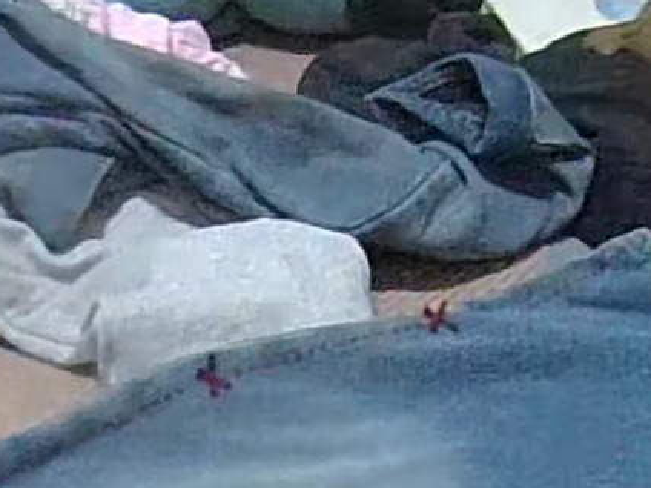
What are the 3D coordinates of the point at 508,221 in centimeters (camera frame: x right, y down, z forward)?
(13.2, -1.6, 73.4)

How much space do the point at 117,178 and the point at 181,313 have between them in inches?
6.93

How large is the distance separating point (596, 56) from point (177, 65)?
373mm

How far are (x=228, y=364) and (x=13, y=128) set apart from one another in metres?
0.269

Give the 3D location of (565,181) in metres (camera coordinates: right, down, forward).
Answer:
(0.179, -0.047, 0.763)

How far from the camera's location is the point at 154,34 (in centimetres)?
93.4

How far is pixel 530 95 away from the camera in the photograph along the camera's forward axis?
764mm

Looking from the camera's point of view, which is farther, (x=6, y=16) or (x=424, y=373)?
(x=6, y=16)

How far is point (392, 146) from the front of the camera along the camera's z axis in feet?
2.482

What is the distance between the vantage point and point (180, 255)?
65.7 cm

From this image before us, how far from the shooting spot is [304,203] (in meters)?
0.741

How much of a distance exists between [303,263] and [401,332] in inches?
3.37

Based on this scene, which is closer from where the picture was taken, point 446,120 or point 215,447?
point 215,447

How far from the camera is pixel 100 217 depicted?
2.441ft

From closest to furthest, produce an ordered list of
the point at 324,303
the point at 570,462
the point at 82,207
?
the point at 570,462 → the point at 324,303 → the point at 82,207

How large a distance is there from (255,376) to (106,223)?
0.747ft

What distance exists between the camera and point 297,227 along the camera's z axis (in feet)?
2.292

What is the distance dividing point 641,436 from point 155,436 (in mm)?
263

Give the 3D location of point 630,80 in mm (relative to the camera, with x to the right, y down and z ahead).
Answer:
(253, -136, 847)

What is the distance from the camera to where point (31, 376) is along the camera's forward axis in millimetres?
651

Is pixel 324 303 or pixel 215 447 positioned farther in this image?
pixel 324 303

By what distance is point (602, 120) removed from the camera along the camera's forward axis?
0.822 metres

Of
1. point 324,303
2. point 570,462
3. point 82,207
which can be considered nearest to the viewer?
point 570,462
